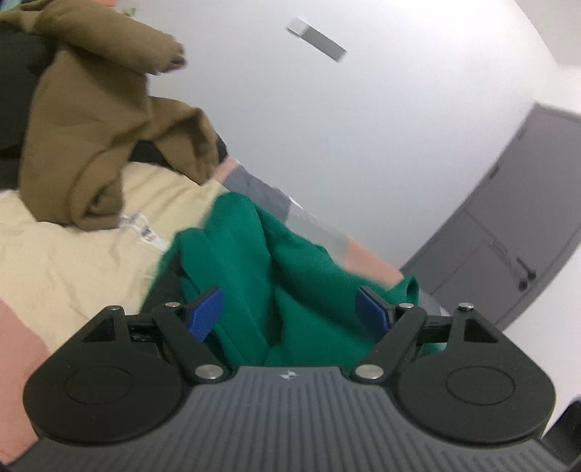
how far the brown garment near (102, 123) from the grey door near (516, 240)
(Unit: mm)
It comes to 1779 millimeters.
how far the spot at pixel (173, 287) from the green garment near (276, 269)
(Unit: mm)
It comes to 142 millimeters.
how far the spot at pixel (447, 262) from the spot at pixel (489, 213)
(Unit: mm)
It comes to 446 millimeters.
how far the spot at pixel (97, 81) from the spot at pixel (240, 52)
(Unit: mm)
It comes to 1297 millimeters.
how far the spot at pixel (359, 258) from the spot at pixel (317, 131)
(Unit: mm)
It comes to 1042 millimeters.
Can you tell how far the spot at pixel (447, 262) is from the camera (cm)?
158.9 centimeters, roughly.
